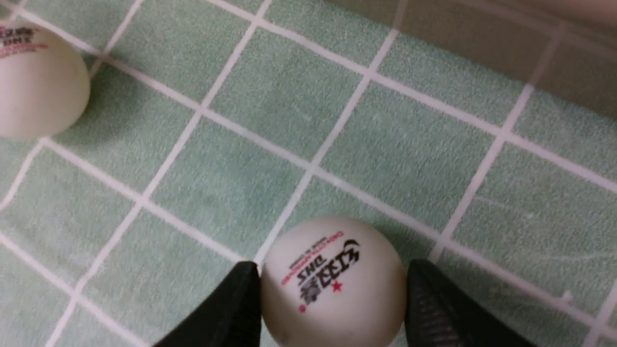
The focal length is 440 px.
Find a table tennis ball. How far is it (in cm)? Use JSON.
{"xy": [333, 273], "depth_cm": 10.1}
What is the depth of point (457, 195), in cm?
13.8
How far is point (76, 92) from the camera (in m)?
0.15
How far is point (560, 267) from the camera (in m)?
0.13
